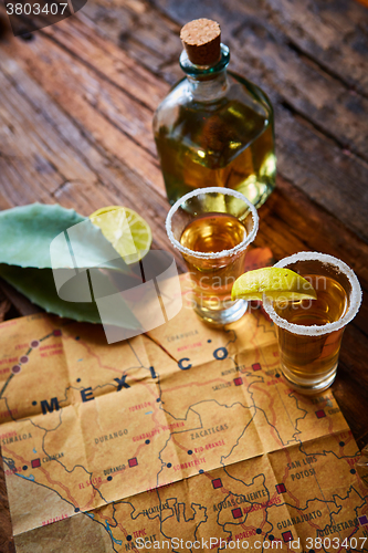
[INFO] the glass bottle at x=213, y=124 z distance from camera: 44 cm
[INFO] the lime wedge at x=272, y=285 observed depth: 38 cm
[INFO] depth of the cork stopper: 41 cm
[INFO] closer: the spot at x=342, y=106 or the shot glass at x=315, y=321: the shot glass at x=315, y=321
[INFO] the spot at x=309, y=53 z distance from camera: 54 cm
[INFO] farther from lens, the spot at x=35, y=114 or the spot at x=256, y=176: the spot at x=35, y=114
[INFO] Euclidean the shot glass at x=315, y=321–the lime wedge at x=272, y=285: 5 cm
